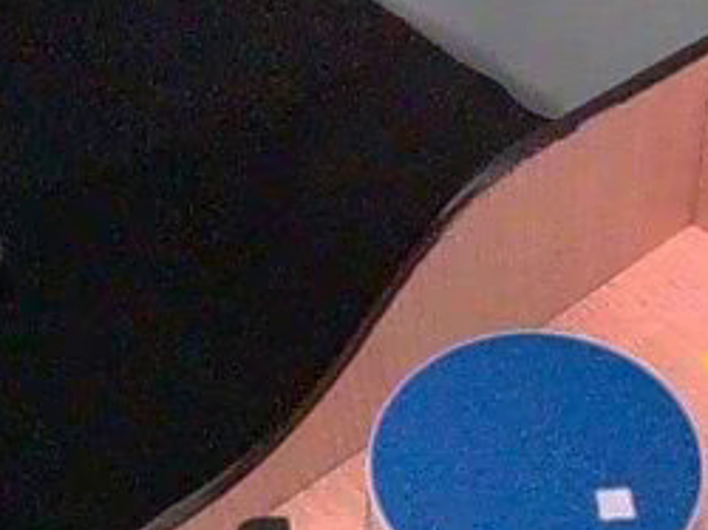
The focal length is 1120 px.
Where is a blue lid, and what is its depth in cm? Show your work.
Pixel: (533, 469)
Edges: (369, 466), (700, 466)
Size in the image = 700 - 369 = 331 px
True size: about 5.0 cm
Depth = focal length * true size / size in the image = 1120 * 5.0 / 331 = 16.9 cm
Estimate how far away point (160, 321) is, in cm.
39.9
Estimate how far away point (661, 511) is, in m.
0.159
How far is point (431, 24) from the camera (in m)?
0.544
